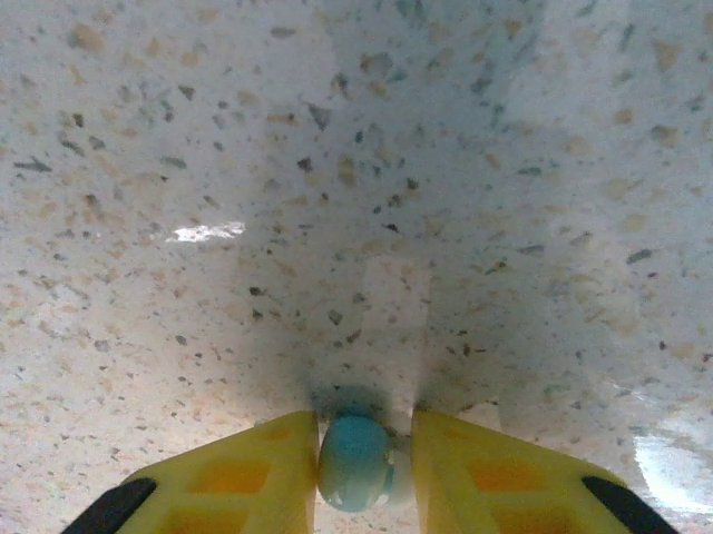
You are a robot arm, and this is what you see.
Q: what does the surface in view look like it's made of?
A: It looks like polished speckled stone or terrazzo.
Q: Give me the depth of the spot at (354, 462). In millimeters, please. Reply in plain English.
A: 82 mm.
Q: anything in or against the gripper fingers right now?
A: Yes, a small, smooth, rounded blue object is between the fingertips.
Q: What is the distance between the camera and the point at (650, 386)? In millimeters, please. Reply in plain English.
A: Its depth is about 79 mm.
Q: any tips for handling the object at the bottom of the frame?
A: Squeeze gently, it could slip
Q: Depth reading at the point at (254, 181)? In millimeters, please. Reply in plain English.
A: Its depth is about 63 mm.
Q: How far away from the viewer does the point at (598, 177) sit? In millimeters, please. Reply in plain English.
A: Its depth is about 57 mm.
